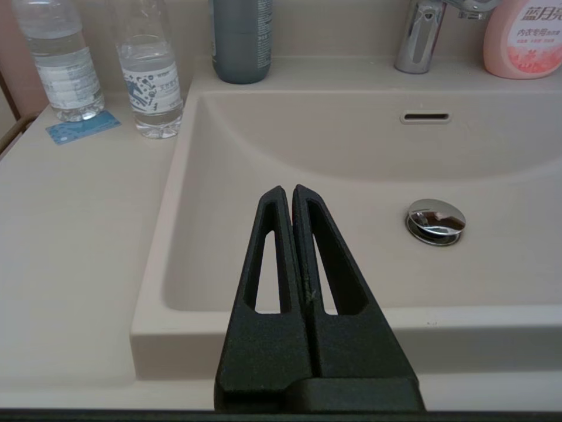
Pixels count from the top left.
[request] Please compute the straight-line distance between the spot at pixel x=339, y=56 and the spot at pixel x=513, y=292. (Unit: centimeters)
[reply] 36.8 cm.
[request] depth from camera for the spot at pixel x=26, y=301
(Unit: centimeters)
[reply] 28.6 cm.
[request] which one closer to camera, the spot at pixel x=148, y=84 or the spot at pixel x=84, y=227?
[reply] The spot at pixel x=84, y=227.
[request] Which one is more in the foreground, the spot at pixel x=107, y=36 or the spot at pixel x=513, y=292?
[reply] The spot at pixel x=513, y=292.
[request] Looking at this photo, what's the depth of the spot at pixel x=188, y=244? (Unit: centimeters)
[reply] 28.9 cm.
